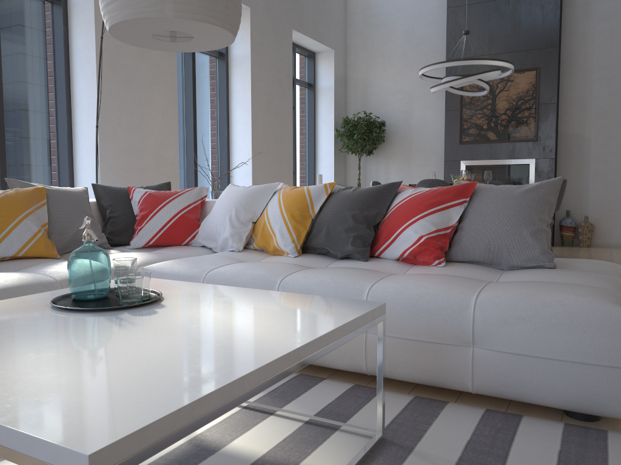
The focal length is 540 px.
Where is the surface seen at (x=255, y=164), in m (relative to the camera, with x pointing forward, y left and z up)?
(6.75, 0.70, 0.86)

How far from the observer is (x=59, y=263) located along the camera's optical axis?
2.61 meters

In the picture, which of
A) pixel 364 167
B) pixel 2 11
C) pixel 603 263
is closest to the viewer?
pixel 603 263

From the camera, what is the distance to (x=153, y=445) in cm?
81

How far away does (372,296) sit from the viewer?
2100 mm

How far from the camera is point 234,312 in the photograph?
60.5 inches

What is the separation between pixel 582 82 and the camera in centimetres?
730

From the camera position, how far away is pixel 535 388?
1.82 meters

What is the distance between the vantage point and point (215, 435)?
172cm

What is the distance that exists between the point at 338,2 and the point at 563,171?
4332 millimetres

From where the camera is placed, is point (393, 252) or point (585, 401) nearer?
point (585, 401)

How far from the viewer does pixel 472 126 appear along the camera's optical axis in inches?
304

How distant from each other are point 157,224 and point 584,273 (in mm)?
2393

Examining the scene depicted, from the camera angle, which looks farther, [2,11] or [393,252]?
[2,11]

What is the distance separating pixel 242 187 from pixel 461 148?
5309 mm

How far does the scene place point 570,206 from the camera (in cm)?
748

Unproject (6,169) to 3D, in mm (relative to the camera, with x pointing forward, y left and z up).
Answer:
(4312, 2439, 508)

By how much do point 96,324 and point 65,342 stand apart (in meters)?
0.16

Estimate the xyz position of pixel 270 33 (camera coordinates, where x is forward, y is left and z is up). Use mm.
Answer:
(6951, 513, 2575)

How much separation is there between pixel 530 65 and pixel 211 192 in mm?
5283

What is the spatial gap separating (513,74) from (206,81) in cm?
416

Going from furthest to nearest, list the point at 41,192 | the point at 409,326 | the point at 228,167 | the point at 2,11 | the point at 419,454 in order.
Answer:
the point at 228,167 > the point at 2,11 > the point at 41,192 > the point at 409,326 > the point at 419,454

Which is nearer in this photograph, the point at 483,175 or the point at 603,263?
the point at 603,263
